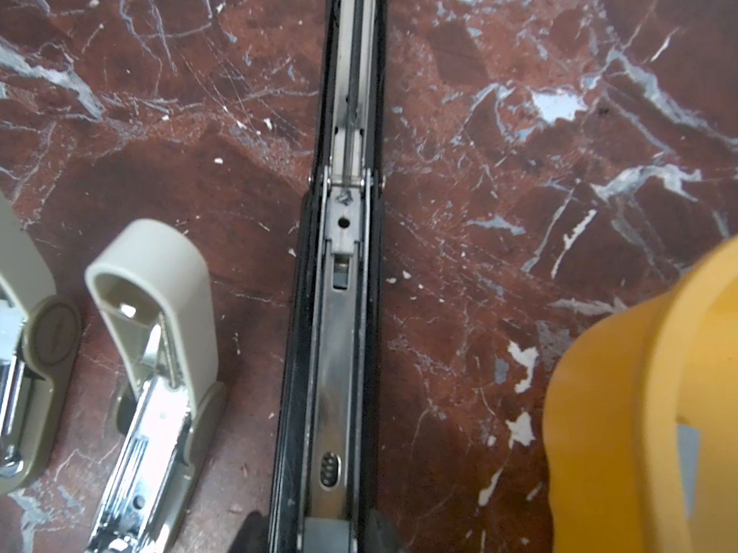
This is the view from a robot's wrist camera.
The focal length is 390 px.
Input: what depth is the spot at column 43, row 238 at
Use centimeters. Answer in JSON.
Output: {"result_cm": 14.3}
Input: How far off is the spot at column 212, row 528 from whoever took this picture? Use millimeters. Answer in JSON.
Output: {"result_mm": 125}
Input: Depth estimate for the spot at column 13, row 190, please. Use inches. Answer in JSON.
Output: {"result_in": 5.8}
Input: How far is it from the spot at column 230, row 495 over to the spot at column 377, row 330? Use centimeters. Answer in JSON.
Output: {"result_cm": 7.6}
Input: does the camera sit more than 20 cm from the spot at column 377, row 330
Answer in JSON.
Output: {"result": false}
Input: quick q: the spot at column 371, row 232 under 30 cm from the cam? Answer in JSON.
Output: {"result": true}
